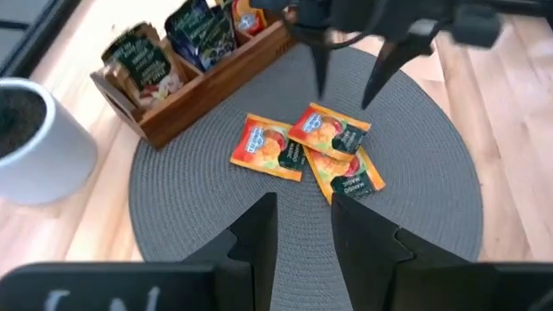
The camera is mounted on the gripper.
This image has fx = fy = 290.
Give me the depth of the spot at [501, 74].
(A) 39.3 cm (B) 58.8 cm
A

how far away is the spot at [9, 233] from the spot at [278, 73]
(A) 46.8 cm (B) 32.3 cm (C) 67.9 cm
B

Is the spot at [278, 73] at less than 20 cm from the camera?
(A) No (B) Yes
A

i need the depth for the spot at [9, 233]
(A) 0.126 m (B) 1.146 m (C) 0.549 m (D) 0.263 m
D

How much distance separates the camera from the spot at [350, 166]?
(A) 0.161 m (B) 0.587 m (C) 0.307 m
C

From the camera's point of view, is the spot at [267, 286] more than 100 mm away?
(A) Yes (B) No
B

